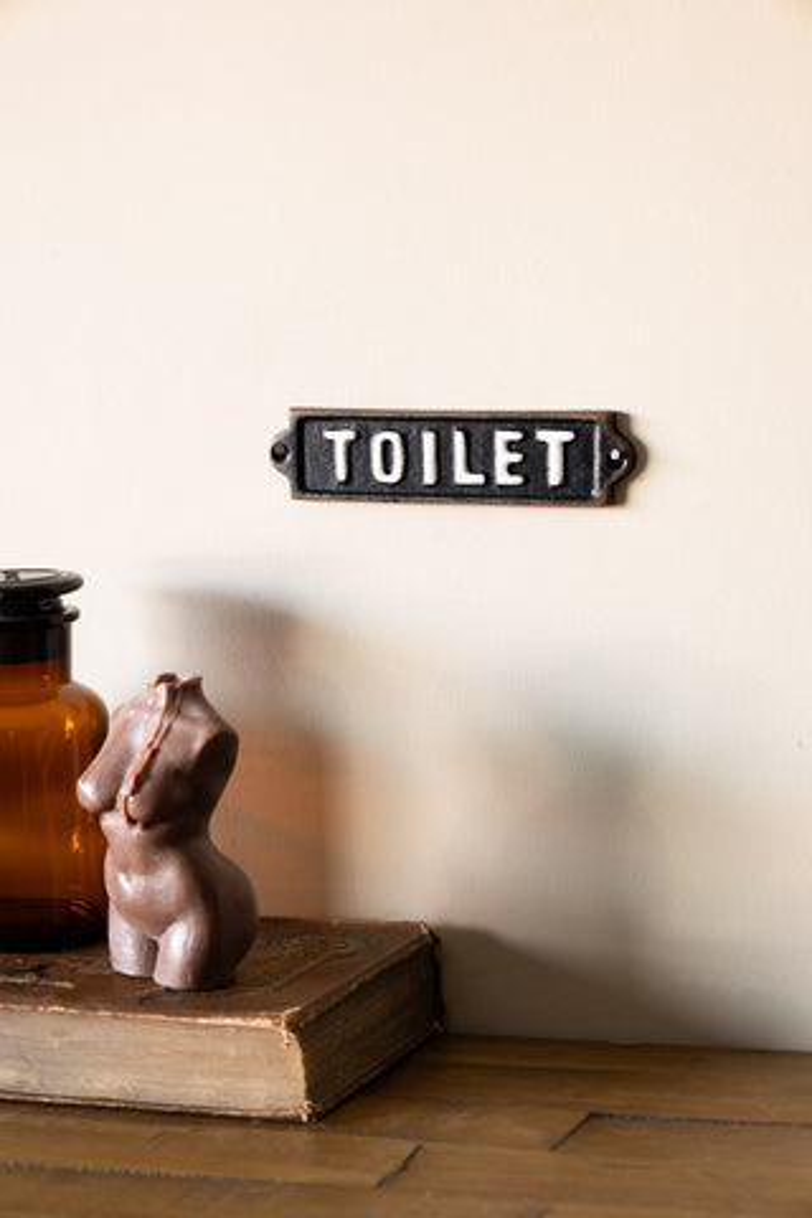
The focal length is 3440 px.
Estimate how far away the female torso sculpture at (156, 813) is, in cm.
146.1
